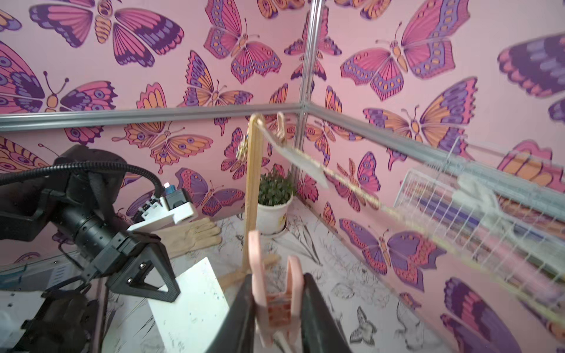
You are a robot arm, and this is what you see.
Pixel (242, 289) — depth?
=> About 3.2 inches.
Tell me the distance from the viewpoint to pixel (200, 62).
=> About 23.1 inches.
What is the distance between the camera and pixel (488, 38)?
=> About 14.6 inches.
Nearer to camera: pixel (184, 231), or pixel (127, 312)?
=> Pixel (127, 312).
